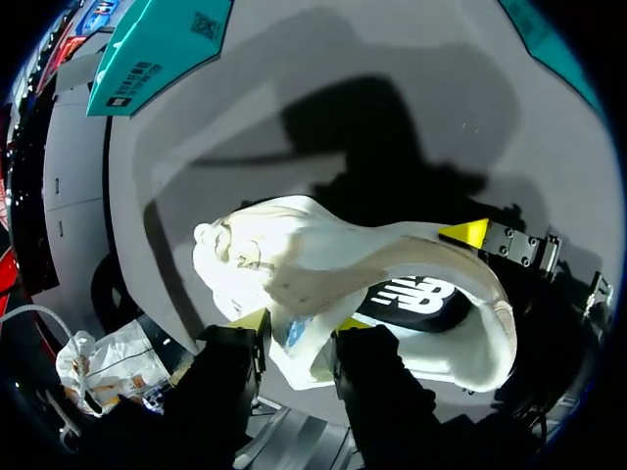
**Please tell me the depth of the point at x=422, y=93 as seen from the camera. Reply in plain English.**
The distance between the lens and the point at x=422, y=93 is 12.5 centimetres.

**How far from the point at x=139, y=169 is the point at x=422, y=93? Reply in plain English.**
The distance of the point at x=422, y=93 from the point at x=139, y=169 is about 50.6 centimetres.

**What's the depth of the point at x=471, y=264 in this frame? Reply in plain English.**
Measured from the camera, the point at x=471, y=264 is 8.3 centimetres away.

